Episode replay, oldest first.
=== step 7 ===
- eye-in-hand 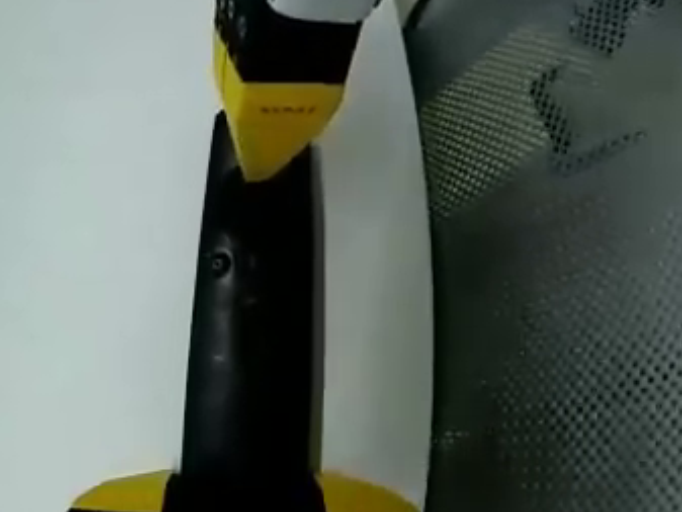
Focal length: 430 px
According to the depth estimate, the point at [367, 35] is 20.8 centimeters from the camera.
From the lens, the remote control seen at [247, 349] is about 12.8 centimeters away.
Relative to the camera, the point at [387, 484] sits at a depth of 13.1 centimeters.
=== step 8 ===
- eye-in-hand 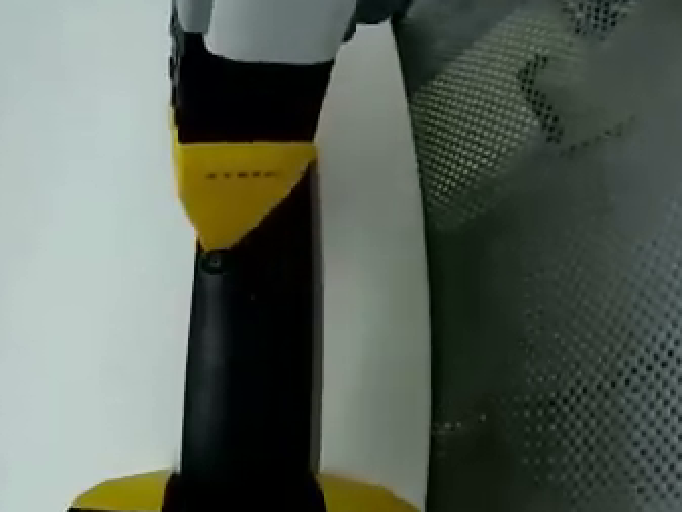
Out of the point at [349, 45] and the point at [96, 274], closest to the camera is the point at [96, 274].
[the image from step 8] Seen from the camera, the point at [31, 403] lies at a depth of 11.2 centimeters.
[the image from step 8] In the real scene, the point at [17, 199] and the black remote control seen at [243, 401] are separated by 12.3 centimeters, point to point.
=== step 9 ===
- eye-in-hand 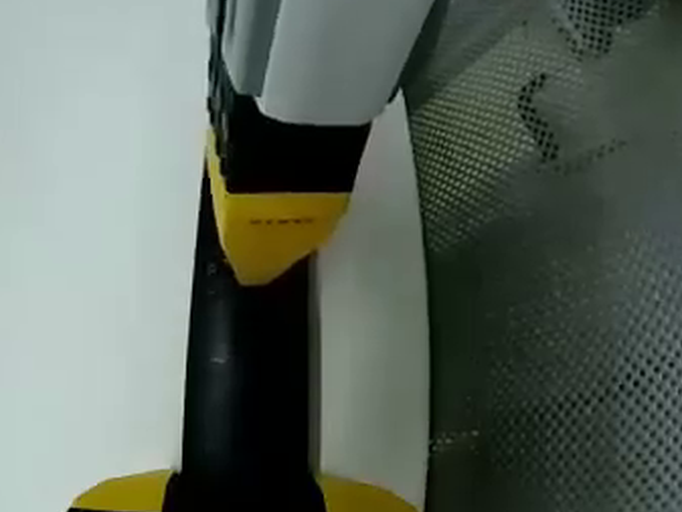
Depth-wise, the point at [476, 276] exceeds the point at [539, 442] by 3.8 centimeters.
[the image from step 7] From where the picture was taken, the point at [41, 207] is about 13.9 centimeters away.
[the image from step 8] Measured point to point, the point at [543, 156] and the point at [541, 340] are 6.7 centimeters apart.
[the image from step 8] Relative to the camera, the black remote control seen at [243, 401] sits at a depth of 12.1 centimeters.
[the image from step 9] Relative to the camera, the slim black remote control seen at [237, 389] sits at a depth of 12.5 centimeters.
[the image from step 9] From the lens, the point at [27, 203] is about 13.9 centimeters away.
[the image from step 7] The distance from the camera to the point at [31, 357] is 11.8 centimeters.
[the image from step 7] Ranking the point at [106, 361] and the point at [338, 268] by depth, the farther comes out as the point at [338, 268].
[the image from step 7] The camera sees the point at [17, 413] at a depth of 10.9 centimeters.
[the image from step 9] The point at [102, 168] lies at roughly 15.3 centimeters from the camera.
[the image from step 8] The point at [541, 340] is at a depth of 13.9 centimeters.
